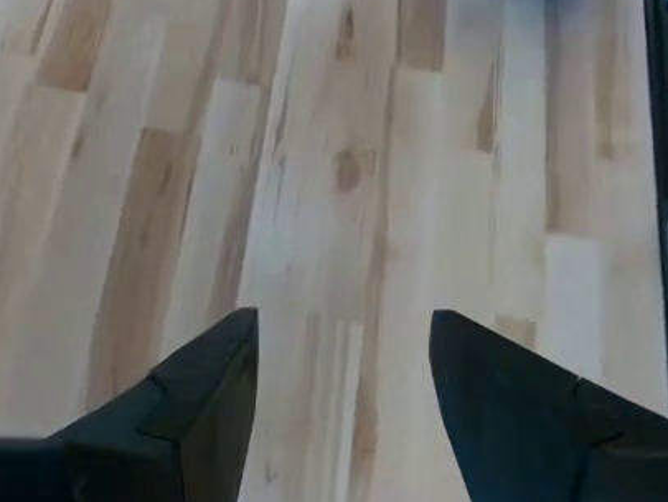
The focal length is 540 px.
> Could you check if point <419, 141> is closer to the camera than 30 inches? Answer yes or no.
Yes.
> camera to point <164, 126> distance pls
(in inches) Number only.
15.1
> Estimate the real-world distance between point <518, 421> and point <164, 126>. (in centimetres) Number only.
36.3
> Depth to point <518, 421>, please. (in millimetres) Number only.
75
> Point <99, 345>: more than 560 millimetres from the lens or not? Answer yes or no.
No.
